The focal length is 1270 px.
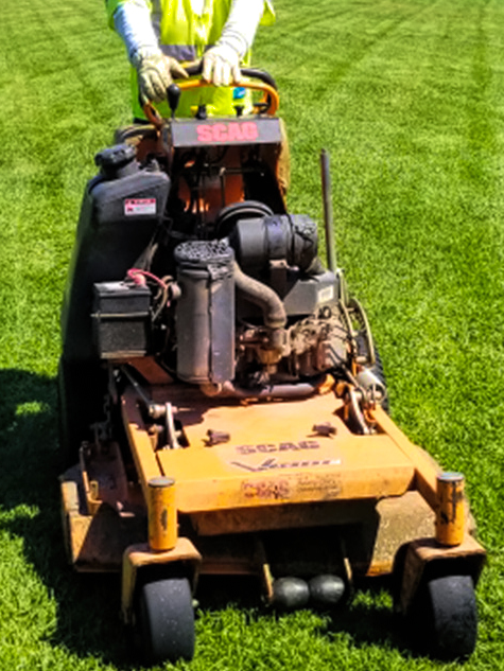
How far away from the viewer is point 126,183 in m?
4.15

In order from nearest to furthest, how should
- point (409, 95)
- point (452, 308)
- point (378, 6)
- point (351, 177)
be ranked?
point (452, 308) < point (351, 177) < point (409, 95) < point (378, 6)

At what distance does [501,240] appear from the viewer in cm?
856

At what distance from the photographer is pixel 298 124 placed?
12.4 m

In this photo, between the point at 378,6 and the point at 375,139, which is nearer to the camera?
the point at 375,139

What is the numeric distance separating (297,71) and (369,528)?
508 inches

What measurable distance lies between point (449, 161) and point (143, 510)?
24.2ft

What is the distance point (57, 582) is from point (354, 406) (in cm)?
115

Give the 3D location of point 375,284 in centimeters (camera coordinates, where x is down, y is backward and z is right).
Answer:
(-30, -757, 73)

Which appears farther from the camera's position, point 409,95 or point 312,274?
point 409,95

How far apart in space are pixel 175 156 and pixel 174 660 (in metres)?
1.65

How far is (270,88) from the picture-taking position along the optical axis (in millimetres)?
4501

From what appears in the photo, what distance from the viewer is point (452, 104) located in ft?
45.4

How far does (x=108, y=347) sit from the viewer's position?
13.2 ft

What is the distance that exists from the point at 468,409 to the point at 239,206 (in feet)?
6.49

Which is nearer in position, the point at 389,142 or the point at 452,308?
the point at 452,308

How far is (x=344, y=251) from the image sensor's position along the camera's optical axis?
8203 millimetres

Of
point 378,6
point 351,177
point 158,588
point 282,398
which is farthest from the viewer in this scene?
point 378,6

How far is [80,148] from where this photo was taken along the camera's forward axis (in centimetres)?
1119

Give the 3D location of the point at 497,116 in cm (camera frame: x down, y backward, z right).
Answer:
(-228, -1321, 254)

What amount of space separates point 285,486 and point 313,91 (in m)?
11.3

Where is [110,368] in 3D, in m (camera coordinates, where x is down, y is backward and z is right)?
(0.12, -4.57, -0.51)

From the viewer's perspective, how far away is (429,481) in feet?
12.4
